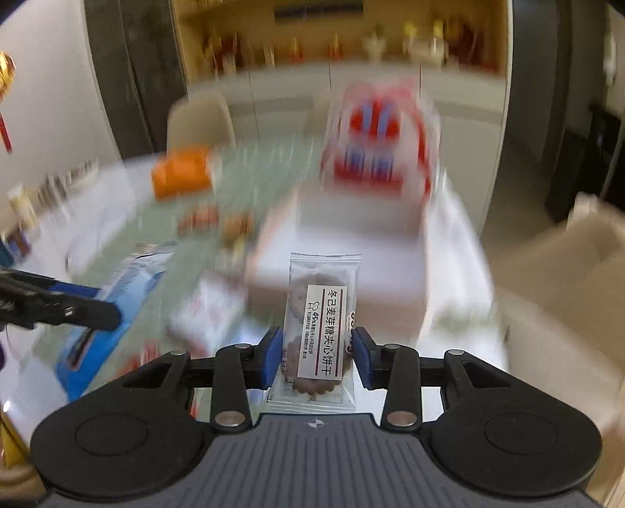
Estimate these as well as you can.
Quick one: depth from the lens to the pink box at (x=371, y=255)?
41.4 cm
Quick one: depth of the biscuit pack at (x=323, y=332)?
12.9 cm
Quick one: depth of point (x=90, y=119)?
142.6 cm
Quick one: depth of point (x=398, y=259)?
40.4 cm
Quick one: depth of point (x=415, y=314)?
28.2 cm
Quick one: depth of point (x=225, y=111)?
127.9 cm
